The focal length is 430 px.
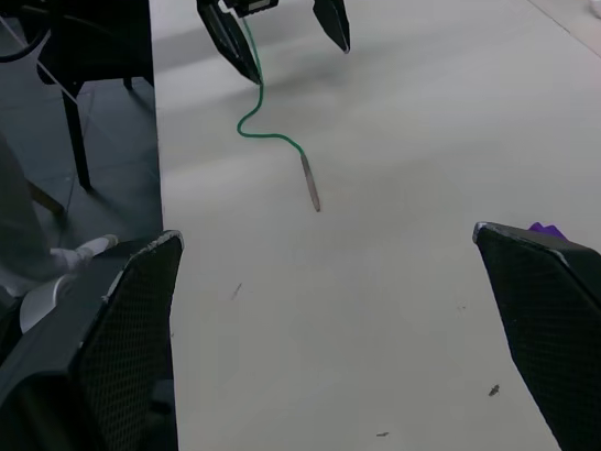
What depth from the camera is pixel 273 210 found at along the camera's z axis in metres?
0.309

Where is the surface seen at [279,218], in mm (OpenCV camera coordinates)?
(-15, -5, 304)

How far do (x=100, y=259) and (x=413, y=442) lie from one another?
0.609 feet

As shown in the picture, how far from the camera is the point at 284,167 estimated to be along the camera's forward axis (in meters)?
0.333

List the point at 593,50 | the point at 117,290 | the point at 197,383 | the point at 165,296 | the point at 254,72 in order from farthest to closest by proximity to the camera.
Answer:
the point at 593,50
the point at 254,72
the point at 197,383
the point at 165,296
the point at 117,290

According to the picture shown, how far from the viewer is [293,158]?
1.109 ft

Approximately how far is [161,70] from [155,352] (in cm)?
41.1

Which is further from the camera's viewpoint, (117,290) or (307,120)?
(307,120)

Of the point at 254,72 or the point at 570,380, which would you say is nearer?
the point at 570,380

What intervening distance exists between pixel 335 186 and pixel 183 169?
0.403 ft

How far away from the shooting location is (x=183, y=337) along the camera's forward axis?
257 millimetres

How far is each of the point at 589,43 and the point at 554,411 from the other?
0.453 m

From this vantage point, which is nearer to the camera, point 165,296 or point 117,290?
point 117,290

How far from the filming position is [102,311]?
0.205ft

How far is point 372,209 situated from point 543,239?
21.6 centimetres

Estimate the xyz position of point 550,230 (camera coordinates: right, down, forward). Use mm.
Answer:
(144, 3, 251)

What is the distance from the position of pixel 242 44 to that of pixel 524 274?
290 mm

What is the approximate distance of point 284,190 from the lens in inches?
12.57

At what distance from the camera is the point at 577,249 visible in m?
0.075

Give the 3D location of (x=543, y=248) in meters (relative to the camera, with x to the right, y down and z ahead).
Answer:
(0.043, 0.004, 0.078)

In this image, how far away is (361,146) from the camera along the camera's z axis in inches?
13.34

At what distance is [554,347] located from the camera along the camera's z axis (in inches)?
2.98

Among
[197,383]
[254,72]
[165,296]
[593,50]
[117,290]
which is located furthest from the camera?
[593,50]
